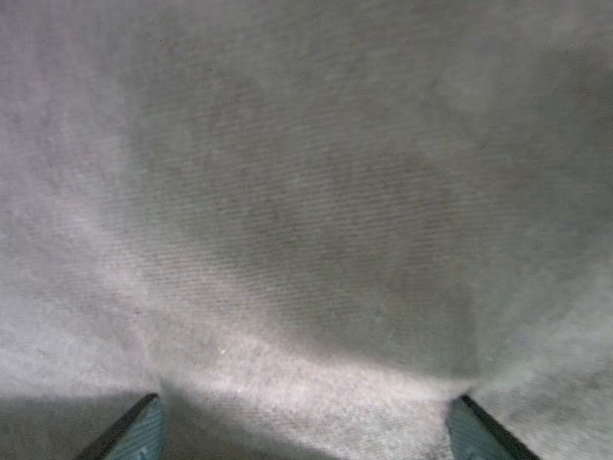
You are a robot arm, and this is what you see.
Comparing how far the spot at (191, 17) and the spot at (171, 459) are from the camera, the farther is the spot at (171, 459).
The spot at (166, 403) has a depth from the camera of 4 inches.
The distance between the camera and the spot at (492, 379) comes out to 3 inches.
The spot at (149, 383) lies at roughly 4 inches from the camera.
The photo places the spot at (136, 453) at a depth of 3 inches.
In camera coordinates, the spot at (273, 379) has a depth of 4 inches.
Going straight from the spot at (191, 17) to the spot at (136, 453) covers 4 inches.
Taking depth into account, the spot at (171, 459) and the spot at (273, 379) are 2 inches apart.
